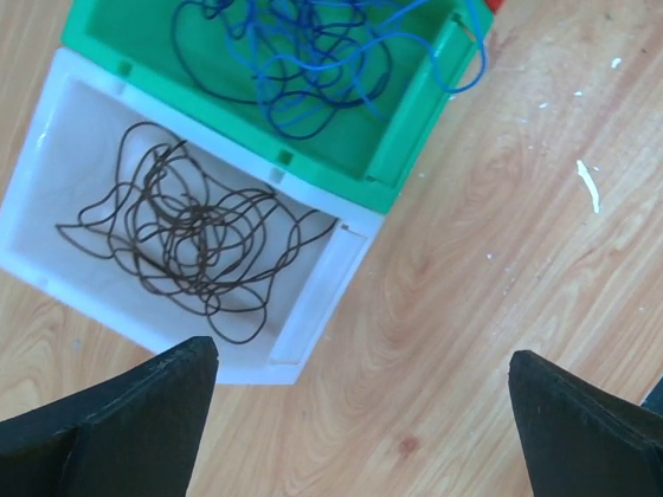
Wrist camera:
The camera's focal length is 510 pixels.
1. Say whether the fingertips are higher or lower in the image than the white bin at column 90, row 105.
In the image, the fingertips appear lower than the white bin at column 90, row 105.
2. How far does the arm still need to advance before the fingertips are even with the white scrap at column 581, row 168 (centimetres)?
Something like 17.7 centimetres.
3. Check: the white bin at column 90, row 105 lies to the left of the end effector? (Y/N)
Y.
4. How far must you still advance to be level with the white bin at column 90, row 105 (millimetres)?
Something like 160 millimetres.
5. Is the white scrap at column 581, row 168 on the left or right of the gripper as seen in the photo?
The white scrap at column 581, row 168? right.
